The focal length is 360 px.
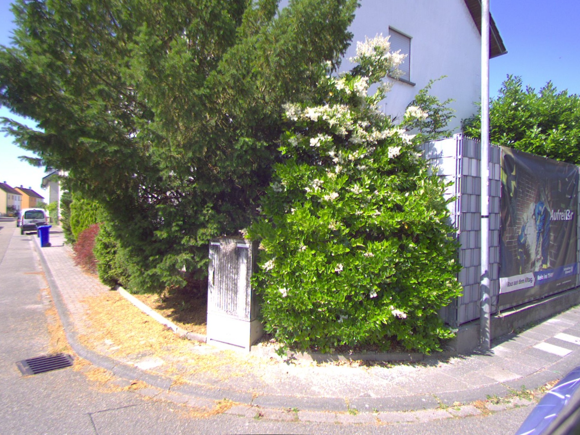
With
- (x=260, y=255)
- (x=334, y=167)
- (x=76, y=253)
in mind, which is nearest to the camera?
(x=334, y=167)

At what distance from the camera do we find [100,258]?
687cm

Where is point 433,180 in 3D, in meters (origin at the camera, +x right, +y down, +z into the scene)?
(1.66, -0.42, 4.27)

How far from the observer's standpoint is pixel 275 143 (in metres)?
4.16

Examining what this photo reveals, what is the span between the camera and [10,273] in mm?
8777

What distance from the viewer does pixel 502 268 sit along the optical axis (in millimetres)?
4710

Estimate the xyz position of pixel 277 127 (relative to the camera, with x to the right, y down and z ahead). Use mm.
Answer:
(-149, -1039, 4295)

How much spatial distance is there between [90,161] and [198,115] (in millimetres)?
1639

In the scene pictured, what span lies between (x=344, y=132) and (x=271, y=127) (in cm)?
95

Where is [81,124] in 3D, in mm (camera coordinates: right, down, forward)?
(-2299, -983, 3833)

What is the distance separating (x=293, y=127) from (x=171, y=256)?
6.56 feet

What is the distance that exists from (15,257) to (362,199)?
13.3 metres

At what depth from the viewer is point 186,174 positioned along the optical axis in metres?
3.72

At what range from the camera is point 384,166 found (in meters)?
3.86

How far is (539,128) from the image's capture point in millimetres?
10789

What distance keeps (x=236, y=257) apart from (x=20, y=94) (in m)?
2.70

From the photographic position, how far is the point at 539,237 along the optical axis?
5319 mm

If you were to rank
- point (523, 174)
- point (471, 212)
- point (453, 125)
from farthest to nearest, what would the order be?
point (453, 125) → point (523, 174) → point (471, 212)

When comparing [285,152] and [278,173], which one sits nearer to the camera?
[278,173]

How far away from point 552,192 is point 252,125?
4.69 metres

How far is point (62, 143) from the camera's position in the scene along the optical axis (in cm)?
386

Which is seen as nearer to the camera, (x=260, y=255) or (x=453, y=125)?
(x=260, y=255)

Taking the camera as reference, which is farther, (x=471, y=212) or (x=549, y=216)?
(x=549, y=216)
